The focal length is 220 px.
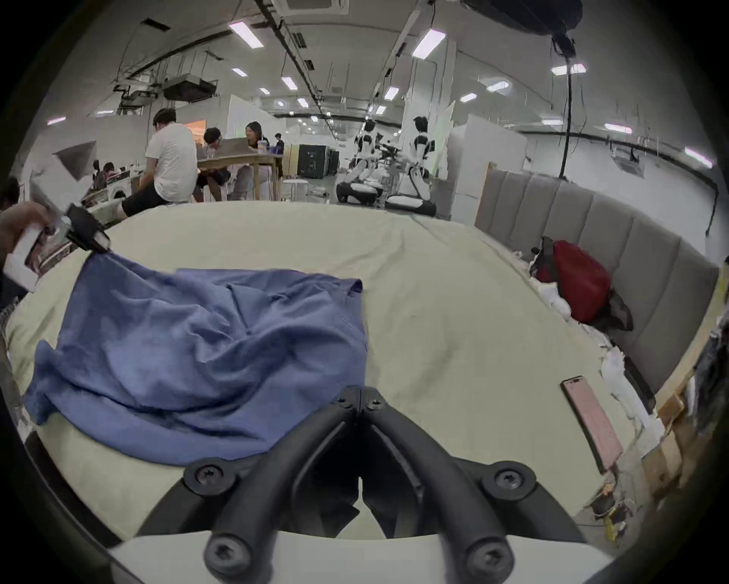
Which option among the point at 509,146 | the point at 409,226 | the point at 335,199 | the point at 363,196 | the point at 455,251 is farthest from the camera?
the point at 335,199

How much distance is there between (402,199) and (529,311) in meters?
2.66

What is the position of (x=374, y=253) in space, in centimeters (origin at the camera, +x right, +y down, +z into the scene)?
(2.3, -8.9, 49.3)

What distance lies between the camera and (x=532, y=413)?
17.7 centimetres

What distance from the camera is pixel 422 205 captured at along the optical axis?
263.3cm

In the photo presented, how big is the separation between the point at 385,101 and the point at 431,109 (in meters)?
2.23

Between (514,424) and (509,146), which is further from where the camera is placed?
(509,146)

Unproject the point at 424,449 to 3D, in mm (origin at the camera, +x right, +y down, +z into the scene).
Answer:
(21, 54, 60)

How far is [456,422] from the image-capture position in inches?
6.84

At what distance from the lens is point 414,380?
216 mm

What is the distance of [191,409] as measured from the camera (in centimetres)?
11.6

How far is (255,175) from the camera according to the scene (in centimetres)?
151.7

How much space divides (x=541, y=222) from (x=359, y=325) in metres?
0.77

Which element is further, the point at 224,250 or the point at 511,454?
the point at 224,250

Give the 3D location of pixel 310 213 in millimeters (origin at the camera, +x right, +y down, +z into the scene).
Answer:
(-201, -291, 756)

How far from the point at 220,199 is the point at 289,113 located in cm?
622.5

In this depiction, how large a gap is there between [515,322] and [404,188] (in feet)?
11.73

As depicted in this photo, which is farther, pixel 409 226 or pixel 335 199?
pixel 335 199

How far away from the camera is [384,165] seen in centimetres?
333.0

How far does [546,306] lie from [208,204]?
137.1 centimetres

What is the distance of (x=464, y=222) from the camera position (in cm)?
281.3

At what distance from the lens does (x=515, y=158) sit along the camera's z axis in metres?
2.19

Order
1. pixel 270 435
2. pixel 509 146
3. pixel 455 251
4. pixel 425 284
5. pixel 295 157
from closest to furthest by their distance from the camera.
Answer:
1. pixel 270 435
2. pixel 425 284
3. pixel 455 251
4. pixel 509 146
5. pixel 295 157
